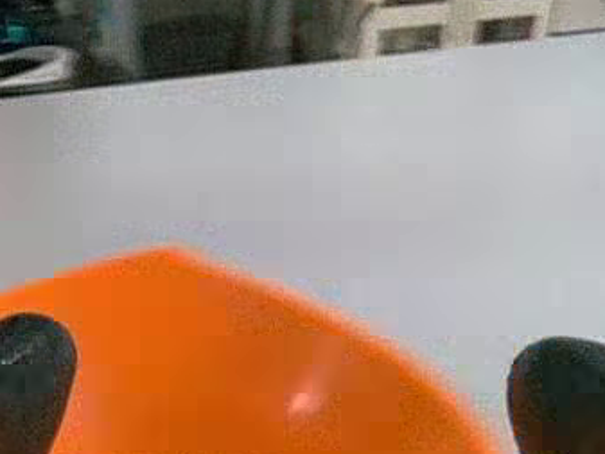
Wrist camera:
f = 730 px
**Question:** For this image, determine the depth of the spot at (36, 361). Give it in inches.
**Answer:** Depth: 3.5 inches.

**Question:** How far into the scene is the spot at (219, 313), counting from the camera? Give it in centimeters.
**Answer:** It's roughly 25.5 centimeters from the lens.

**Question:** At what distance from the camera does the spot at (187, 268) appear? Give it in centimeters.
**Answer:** Estimated at 26.0 centimeters.

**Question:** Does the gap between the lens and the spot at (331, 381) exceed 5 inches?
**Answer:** Yes.

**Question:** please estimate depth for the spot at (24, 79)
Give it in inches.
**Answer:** I'd say 29.3 inches.

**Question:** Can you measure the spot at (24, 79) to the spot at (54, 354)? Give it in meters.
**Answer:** About 0.715 meters.

